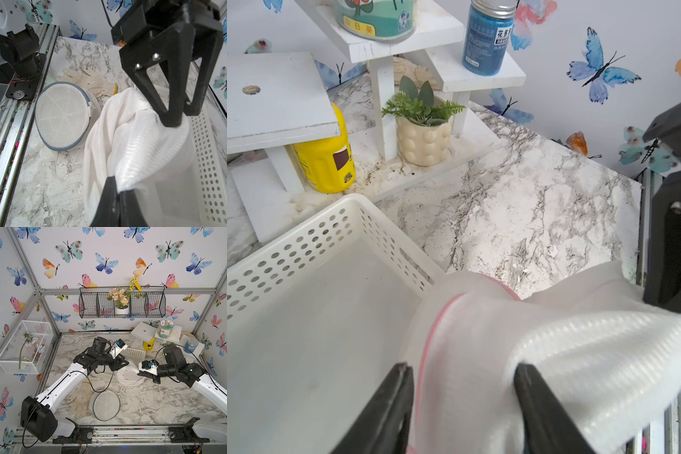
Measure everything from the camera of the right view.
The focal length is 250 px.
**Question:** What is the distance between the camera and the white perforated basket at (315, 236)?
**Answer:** About 0.323 m

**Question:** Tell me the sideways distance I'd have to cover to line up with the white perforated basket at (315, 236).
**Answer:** 0.185 m to the left

